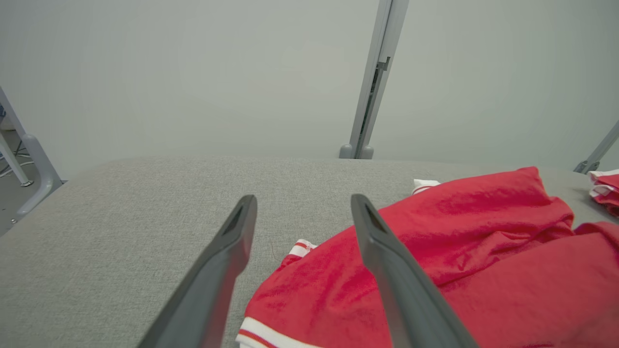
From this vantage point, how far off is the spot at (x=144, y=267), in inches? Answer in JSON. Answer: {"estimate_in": 8.4}
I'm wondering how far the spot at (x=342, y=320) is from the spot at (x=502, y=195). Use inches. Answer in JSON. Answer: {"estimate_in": 8.3}
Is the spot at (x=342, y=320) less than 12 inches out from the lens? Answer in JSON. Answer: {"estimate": true}
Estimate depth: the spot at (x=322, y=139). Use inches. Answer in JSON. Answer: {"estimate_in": 29.6}
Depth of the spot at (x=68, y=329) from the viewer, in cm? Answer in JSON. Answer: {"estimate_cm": 16.6}
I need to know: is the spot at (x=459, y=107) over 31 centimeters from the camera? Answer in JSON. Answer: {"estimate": true}
